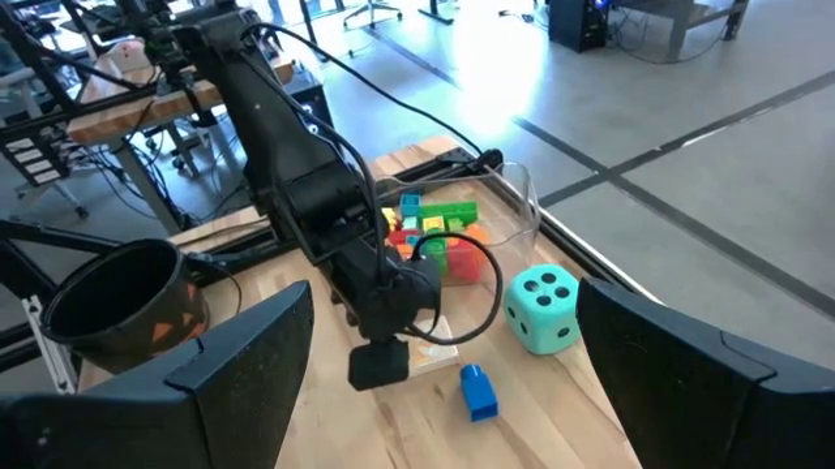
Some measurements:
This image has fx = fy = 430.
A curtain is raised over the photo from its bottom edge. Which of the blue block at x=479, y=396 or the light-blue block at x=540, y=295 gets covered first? the blue block
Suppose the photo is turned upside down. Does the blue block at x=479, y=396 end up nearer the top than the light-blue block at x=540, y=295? yes
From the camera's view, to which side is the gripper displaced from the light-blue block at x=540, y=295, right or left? left
